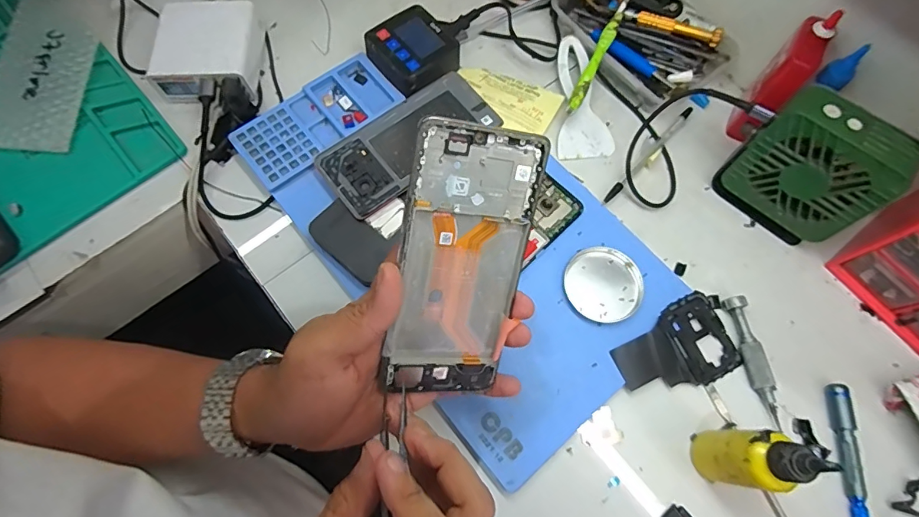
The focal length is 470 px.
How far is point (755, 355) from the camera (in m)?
0.366
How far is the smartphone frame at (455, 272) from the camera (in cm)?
27.2
